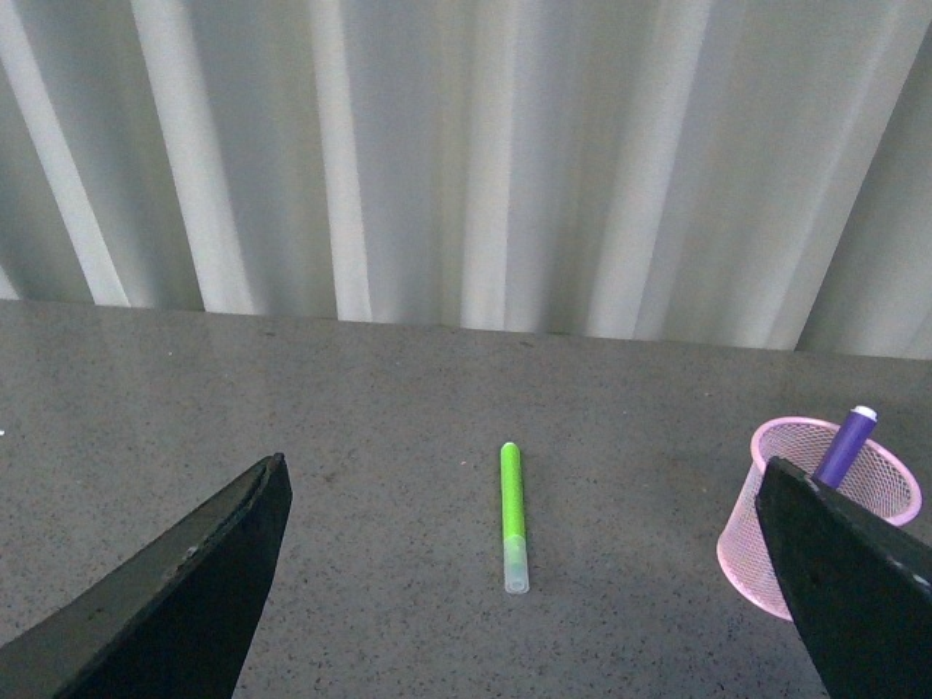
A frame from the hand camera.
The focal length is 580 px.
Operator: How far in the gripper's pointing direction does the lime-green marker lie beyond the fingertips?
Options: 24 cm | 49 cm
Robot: 24 cm
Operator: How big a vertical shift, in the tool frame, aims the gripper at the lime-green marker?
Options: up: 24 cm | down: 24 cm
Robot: down: 24 cm
